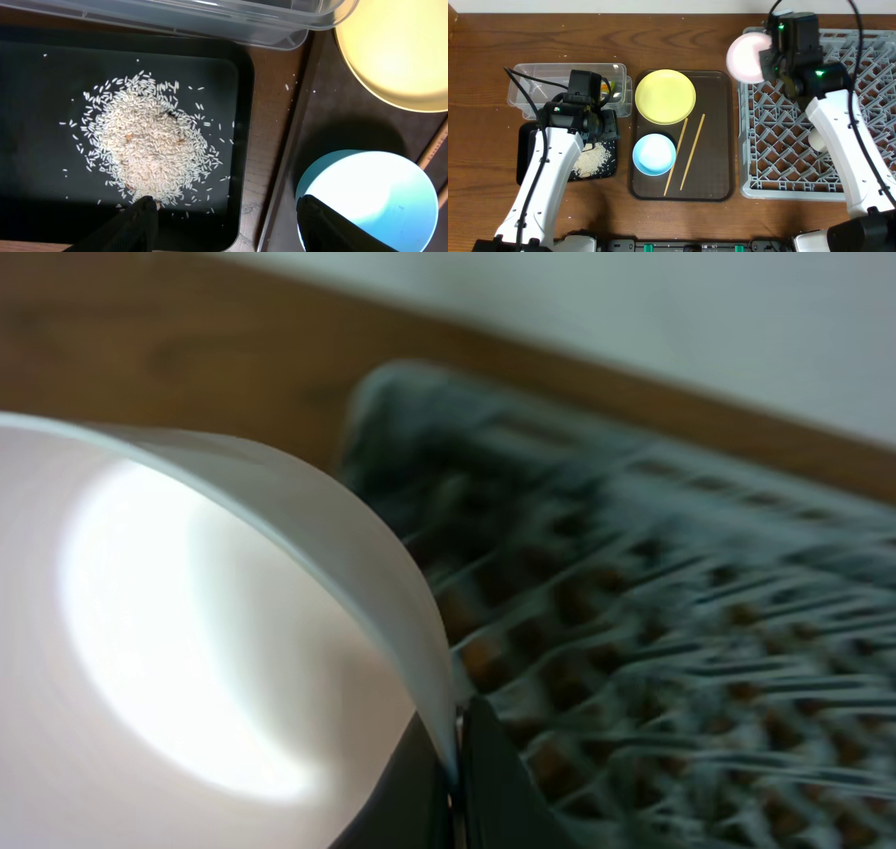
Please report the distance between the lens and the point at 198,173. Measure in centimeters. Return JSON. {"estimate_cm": 23.6}
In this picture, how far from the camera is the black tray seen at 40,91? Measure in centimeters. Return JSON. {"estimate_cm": 22.3}
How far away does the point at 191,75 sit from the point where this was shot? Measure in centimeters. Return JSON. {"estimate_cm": 21.9}
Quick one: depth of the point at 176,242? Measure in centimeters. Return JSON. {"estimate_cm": 21.7}
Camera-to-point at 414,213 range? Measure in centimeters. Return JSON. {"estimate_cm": 20.6}
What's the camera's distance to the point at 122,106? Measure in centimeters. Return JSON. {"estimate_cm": 22.3}
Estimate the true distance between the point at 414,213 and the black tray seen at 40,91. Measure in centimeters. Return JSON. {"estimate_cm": 37.1}
